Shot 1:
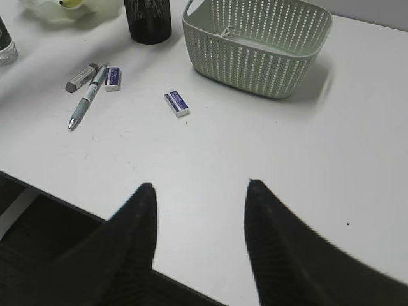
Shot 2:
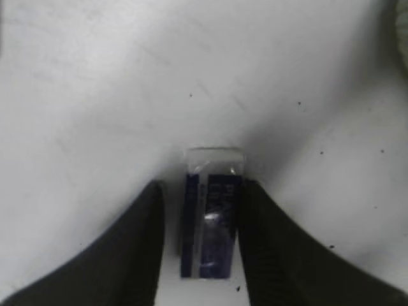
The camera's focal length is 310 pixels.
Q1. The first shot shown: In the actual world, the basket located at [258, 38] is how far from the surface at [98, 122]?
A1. 309 millimeters

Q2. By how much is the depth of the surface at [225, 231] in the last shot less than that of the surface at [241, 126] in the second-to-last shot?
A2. 325 millimeters

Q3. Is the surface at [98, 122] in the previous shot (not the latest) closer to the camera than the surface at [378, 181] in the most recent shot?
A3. No

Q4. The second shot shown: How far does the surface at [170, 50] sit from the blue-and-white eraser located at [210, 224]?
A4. 60 millimeters

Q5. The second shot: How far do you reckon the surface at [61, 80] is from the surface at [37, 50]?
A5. 11 millimeters

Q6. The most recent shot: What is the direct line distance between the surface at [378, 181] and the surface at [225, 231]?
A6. 59 millimeters

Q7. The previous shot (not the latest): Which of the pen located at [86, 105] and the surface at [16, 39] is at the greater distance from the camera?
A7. The surface at [16, 39]

